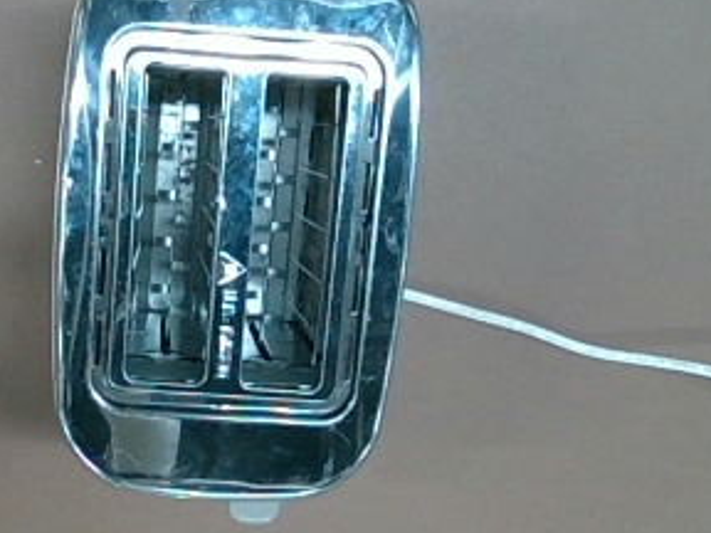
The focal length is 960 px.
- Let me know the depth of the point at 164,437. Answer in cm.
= 42.0
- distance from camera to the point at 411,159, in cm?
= 42.7
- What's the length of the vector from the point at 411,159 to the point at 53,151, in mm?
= 249
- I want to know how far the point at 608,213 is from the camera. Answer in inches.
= 25.2
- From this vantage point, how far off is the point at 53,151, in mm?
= 564
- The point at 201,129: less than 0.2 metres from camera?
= no
